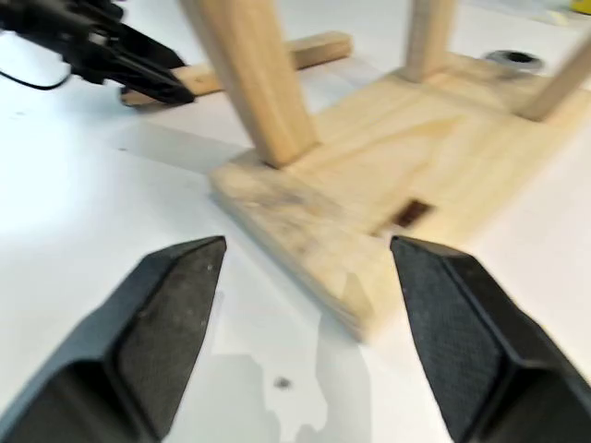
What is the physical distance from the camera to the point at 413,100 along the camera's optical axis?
8.80 inches

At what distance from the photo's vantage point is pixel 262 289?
14.4 centimetres

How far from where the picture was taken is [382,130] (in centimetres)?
20.2

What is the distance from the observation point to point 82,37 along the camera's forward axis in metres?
0.218

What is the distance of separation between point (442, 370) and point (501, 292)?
2.4 cm

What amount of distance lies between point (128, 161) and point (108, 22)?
0.122 meters

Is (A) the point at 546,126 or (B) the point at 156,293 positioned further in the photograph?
(A) the point at 546,126

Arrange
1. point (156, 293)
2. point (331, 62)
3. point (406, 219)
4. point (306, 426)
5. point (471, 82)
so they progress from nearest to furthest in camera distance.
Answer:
point (156, 293) → point (306, 426) → point (406, 219) → point (471, 82) → point (331, 62)

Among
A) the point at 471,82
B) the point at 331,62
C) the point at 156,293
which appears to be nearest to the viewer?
the point at 156,293

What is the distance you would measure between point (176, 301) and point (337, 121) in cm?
18.8

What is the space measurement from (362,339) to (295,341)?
3.0 cm

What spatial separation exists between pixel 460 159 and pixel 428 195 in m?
0.040

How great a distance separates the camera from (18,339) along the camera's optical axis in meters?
0.137

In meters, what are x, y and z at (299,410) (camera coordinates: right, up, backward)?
(0.000, -0.069, -0.111)

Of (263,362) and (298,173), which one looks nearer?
(263,362)

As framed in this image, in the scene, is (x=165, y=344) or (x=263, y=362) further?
(x=263, y=362)

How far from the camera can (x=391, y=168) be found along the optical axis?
0.175 metres

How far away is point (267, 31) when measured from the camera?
148 mm

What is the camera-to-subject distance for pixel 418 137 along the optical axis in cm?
19.3

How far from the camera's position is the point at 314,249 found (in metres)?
0.144

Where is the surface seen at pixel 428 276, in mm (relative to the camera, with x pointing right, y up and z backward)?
(35, -11, -76)

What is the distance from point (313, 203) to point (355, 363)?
8.7cm

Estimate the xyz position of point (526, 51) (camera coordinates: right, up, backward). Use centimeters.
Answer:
(24.3, 19.7, -29.4)
